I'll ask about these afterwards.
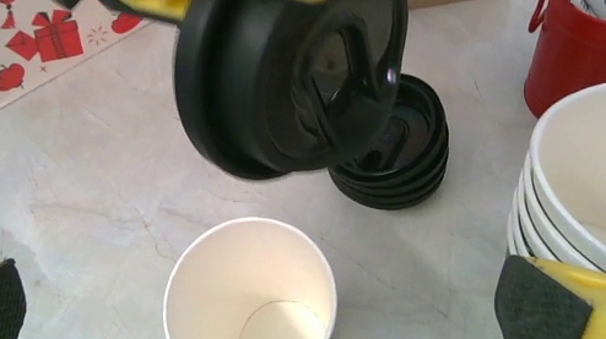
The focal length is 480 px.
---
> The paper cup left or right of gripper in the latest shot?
right
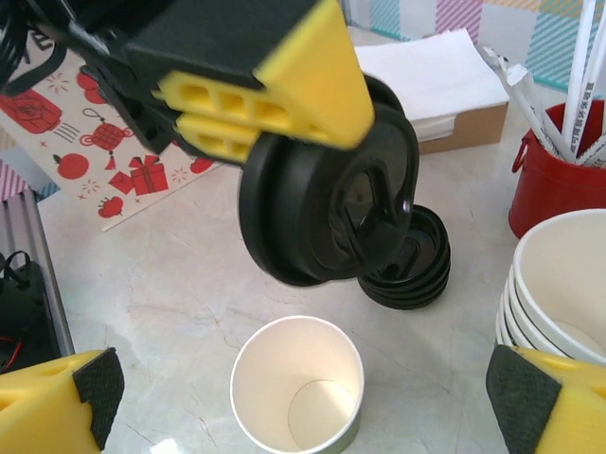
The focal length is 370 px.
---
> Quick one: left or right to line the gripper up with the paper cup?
right
